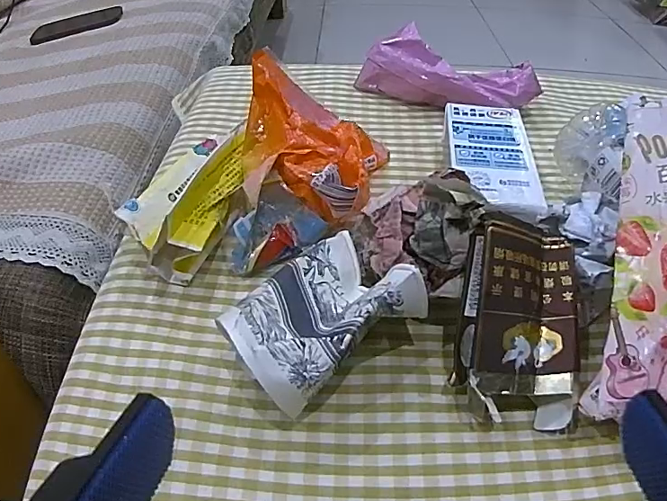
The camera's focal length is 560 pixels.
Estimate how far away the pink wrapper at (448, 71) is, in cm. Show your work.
True span ≈ 13.9 cm
Edge pixels: (369, 52), (540, 93)
Span in the image = √((540 − 369)² + (93 − 52)²) = 176 px
Distance = focal length × true span ÷ span in the image = 560 × 13.9 ÷ 176 = 44.2 cm
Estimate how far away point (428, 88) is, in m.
0.412
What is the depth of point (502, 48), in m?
1.710
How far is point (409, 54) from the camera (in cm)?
42.4
